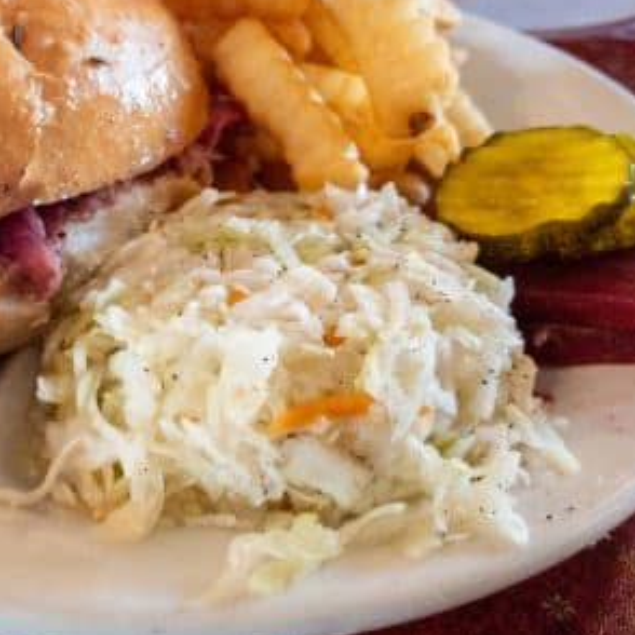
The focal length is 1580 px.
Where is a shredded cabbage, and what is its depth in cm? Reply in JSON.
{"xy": [296, 346], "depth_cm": 30.0}
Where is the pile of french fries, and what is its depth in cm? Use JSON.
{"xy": [296, 11], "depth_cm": 36.9}
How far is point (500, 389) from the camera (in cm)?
30.8
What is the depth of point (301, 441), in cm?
29.1
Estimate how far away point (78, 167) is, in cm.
32.2
